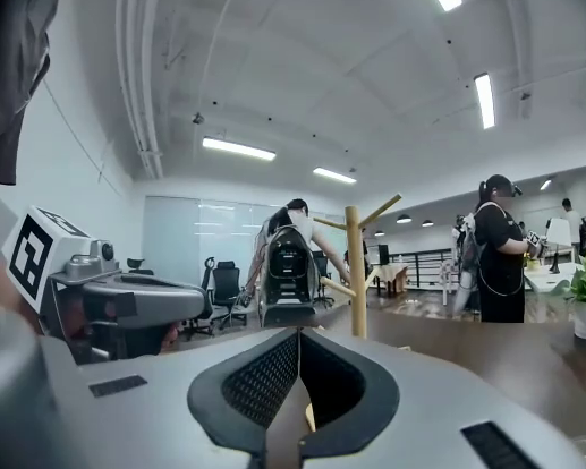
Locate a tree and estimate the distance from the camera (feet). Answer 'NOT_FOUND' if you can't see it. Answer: (355, 274), 0.7 feet
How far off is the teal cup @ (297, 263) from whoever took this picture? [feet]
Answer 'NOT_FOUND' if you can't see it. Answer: NOT_FOUND
